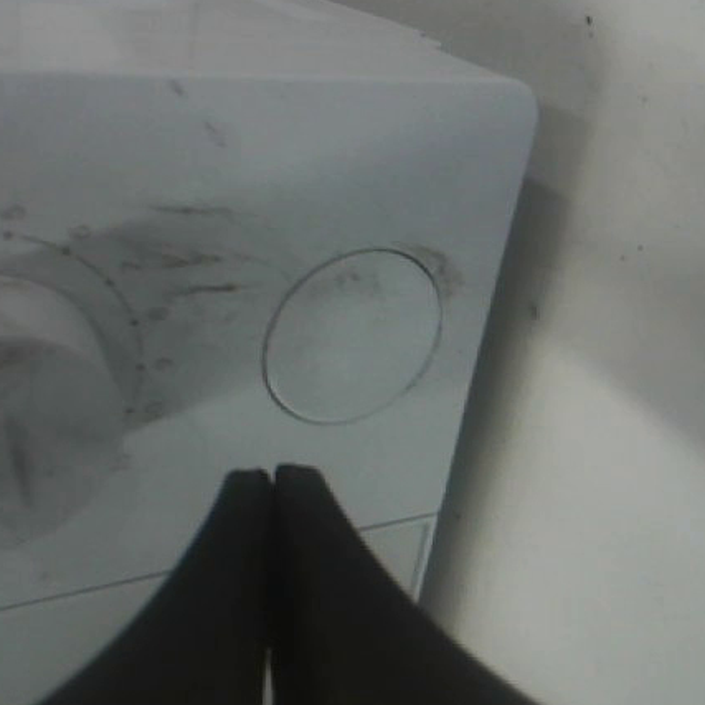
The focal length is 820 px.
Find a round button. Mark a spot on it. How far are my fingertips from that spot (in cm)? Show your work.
Where the fingertips would meet: pixel (268, 529), depth ~ 12.0 cm
Round button: pixel (350, 335), depth ~ 14.6 cm
Ahead = object depth - fingertip depth = 14.6 - 12.0 = 2.6 cm
Right of the fingertips ~ 1.5 cm
Down from the fingertips ~ -2.8 cm
Total distance = sqrt(ahead**2 + right**2 + down**2) = sqrt(2.6**2 + 1.5**2 + (-2.8)**2) = 4.1 cm
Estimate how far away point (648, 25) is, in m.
0.140
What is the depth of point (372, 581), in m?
0.085
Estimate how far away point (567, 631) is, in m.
0.170
